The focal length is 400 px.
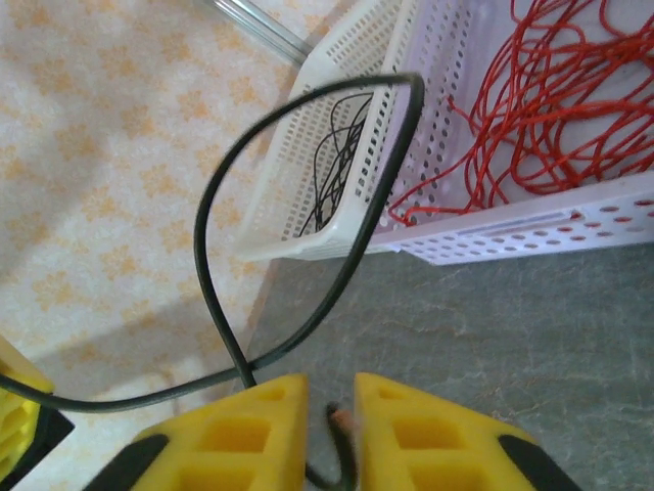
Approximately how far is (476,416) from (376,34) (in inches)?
21.63

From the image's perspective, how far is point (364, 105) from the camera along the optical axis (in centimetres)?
59.6

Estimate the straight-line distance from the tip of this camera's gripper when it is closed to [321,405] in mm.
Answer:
353

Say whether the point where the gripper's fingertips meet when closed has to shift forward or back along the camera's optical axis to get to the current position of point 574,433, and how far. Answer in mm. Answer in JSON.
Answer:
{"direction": "forward", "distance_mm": 128}

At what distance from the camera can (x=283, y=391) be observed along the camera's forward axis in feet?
0.263

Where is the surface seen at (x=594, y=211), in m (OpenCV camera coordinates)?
(0.134, -0.016, 0.202)

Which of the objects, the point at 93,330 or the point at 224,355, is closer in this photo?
the point at 93,330

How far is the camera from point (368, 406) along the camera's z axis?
0.241ft

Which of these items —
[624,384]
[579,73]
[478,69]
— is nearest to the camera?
[624,384]

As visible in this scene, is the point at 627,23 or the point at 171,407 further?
the point at 171,407

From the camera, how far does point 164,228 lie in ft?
2.136

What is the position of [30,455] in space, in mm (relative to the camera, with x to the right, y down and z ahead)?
(-116, 82, 152)

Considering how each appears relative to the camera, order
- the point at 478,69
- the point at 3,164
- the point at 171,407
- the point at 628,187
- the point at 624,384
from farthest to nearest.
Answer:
the point at 171,407 → the point at 3,164 → the point at 478,69 → the point at 624,384 → the point at 628,187

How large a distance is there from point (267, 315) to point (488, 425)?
0.572 m

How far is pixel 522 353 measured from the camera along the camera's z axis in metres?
0.264

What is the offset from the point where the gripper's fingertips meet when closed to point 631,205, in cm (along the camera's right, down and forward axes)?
(14.3, -5.3, 9.6)

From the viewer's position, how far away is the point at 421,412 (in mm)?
71

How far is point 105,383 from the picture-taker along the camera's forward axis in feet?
2.008

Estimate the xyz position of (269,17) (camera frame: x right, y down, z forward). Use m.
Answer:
(-0.110, -0.397, 0.702)

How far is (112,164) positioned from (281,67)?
349mm

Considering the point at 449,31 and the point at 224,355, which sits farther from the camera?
the point at 224,355

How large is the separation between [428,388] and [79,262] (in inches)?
21.19

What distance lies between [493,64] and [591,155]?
0.536ft

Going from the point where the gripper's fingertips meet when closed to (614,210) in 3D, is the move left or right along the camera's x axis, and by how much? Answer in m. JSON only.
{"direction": "right", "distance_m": 0.141}

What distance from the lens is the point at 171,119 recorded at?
0.654 m

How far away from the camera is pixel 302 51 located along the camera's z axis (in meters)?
0.741

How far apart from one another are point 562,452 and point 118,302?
610 millimetres
